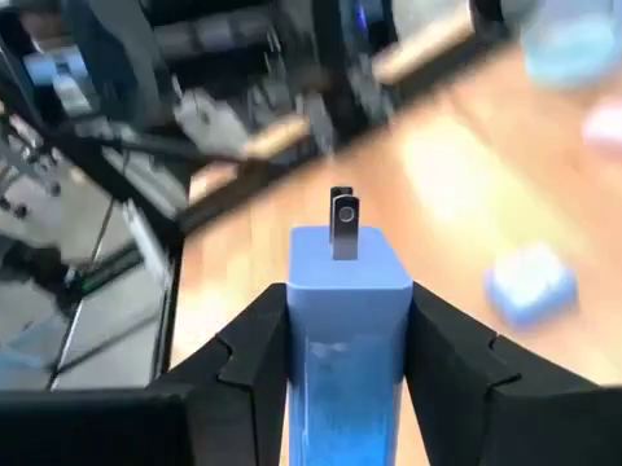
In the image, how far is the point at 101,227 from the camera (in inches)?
129.32

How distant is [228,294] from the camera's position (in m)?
0.569

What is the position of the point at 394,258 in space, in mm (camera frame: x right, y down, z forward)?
(20, 6, 103)

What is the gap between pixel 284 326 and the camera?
0.087 meters

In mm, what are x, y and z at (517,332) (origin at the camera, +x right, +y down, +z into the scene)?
(168, 80, 341)

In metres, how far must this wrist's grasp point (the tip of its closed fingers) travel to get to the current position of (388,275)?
0.019

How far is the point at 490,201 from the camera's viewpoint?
0.442 meters

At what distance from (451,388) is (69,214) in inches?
174.95

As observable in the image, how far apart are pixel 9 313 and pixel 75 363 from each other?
0.903 metres

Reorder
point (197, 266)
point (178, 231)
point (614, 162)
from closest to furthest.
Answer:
point (614, 162)
point (197, 266)
point (178, 231)

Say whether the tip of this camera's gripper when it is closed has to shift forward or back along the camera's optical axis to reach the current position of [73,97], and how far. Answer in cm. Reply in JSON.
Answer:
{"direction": "forward", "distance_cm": 8.9}

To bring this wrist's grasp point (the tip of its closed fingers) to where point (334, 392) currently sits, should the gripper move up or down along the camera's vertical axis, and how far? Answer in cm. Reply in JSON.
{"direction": "down", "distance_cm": 1.8}

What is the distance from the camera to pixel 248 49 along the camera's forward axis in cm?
20.7

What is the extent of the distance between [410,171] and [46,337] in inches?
108.83

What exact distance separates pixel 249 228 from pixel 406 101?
1.004ft

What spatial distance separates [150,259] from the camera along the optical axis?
660 mm

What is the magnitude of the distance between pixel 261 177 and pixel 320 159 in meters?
0.105

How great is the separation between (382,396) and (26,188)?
5.411 m

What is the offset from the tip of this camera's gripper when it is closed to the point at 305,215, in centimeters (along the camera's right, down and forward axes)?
(-1.8, -4.3, 48.3)

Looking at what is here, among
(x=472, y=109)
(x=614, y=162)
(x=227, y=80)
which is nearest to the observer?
(x=227, y=80)

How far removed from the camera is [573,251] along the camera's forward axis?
1.180 ft

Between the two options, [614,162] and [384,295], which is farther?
[614,162]

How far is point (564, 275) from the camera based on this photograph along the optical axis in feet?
1.057

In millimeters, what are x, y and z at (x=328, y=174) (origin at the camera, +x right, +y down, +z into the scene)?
(26, -88, 631)

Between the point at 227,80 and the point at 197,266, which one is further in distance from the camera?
the point at 197,266

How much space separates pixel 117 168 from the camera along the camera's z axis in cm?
63.7
